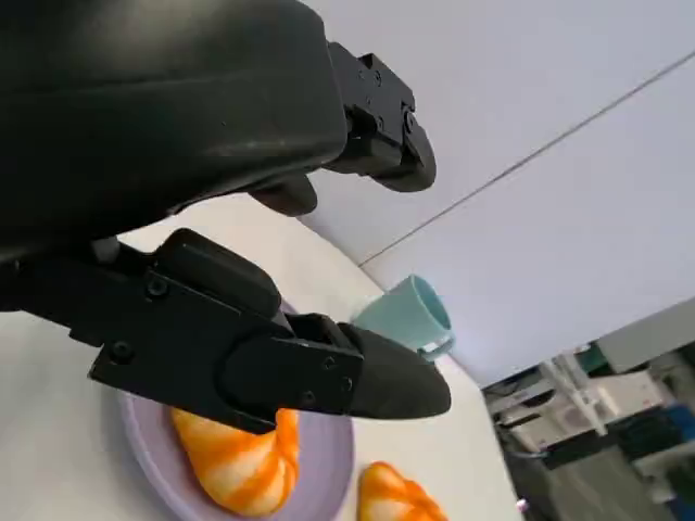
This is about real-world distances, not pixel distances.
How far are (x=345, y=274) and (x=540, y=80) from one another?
336mm

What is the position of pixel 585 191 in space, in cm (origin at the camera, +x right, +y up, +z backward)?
(30.2, 9.2, -55.2)

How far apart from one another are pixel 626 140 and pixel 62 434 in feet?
1.988

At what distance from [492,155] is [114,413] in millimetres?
473

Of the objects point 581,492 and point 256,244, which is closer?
point 256,244

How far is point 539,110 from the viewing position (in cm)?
49.1

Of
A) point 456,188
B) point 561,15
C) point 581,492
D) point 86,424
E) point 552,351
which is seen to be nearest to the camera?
point 86,424

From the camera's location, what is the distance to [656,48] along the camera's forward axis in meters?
0.447

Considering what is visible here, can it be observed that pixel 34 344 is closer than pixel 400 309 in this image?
Yes

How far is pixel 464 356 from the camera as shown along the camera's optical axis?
77.5 cm

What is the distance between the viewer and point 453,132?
20.16 inches

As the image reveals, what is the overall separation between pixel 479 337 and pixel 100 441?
0.624 meters

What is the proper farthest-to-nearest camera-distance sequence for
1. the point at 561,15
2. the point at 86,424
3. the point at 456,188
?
the point at 456,188, the point at 561,15, the point at 86,424

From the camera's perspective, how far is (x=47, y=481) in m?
0.196

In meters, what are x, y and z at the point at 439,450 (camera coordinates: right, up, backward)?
(0.106, -0.234, -0.526)

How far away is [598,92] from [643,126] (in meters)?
0.075

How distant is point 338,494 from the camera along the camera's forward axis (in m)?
0.308

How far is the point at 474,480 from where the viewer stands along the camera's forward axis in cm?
55.6

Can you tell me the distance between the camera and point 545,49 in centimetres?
45.2

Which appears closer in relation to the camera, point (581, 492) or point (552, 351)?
point (552, 351)

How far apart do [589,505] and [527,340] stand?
2.308 meters

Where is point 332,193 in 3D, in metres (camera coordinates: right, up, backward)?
(-0.027, 0.092, -0.572)

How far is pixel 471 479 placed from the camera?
0.552 m
